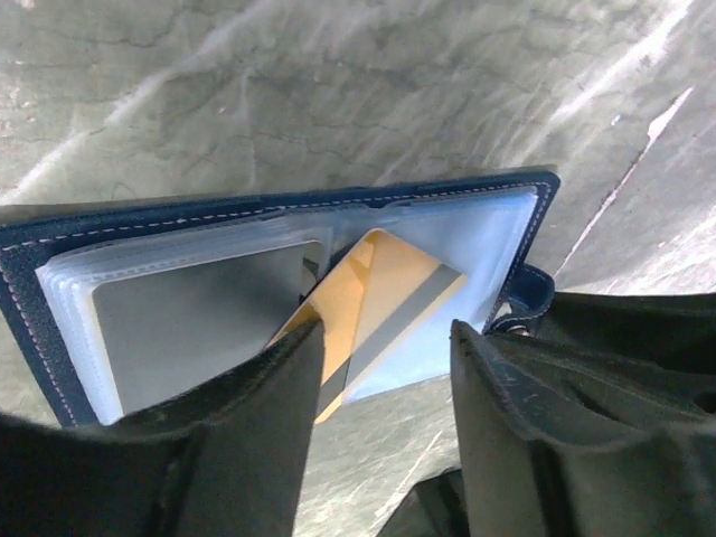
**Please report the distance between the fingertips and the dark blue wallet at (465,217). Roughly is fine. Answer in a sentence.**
The fingertips are 43 millimetres from the dark blue wallet at (465,217).

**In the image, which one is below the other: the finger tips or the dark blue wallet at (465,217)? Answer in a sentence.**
The finger tips appear below the dark blue wallet at (465,217) in the image.

